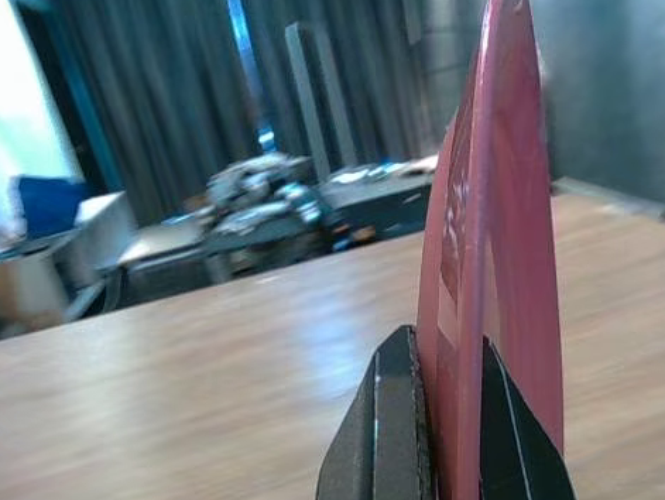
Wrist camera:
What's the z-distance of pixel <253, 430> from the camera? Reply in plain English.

From the viewpoint of this photo, pixel <253, 430> is 43.2 cm away.

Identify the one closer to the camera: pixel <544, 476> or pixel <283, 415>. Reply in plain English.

In the comparison between pixel <544, 476> and pixel <283, 415>, the closer to the camera is pixel <544, 476>.

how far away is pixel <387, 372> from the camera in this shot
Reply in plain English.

The depth of pixel <387, 372> is 8.5 cm.

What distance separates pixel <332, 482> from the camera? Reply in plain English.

From the viewpoint of this photo, pixel <332, 482> is 7.2 cm away.

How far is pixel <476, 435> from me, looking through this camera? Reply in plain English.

The distance between the lens and pixel <476, 435> is 6.8 cm.

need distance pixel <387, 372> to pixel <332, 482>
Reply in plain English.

Straight-line distance, pixel <387, 372> to pixel <332, 482>: 1.9 cm.

